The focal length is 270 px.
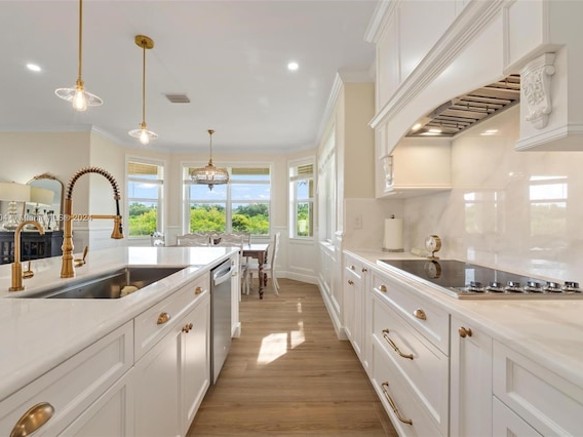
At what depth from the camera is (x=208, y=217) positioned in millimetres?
6029

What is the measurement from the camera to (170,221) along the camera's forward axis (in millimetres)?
5933

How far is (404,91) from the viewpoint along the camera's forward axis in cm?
164

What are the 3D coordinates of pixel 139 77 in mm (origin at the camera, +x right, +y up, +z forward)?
(-1676, 1551, 3007)

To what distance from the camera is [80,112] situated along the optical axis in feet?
13.0

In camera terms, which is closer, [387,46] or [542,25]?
[542,25]

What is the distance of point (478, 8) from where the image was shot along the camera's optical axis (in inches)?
39.9

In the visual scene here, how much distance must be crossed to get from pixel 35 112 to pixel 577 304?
588 centimetres

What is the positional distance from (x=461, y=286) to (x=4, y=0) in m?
3.40

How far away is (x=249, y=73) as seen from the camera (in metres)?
2.89

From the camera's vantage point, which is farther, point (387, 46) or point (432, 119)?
point (387, 46)

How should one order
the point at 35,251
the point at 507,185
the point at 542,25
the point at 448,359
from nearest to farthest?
the point at 542,25 < the point at 448,359 < the point at 507,185 < the point at 35,251

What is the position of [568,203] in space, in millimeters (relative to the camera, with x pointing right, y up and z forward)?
(1108, 59, 1109)

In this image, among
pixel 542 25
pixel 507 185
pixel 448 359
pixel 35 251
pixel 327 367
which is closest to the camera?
pixel 542 25

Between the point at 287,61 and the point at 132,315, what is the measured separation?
2.63m

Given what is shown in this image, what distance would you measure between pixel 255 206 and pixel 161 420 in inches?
199

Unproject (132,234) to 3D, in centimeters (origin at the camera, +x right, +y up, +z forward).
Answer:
(-320, -32, 551)

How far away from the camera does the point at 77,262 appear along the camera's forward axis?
1.53 metres

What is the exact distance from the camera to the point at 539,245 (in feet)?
4.07

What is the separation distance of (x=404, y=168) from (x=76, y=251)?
194 inches

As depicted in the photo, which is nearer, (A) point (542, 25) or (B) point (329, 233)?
(A) point (542, 25)

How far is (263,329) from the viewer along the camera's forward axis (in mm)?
2986

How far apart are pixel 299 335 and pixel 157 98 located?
3.34 m
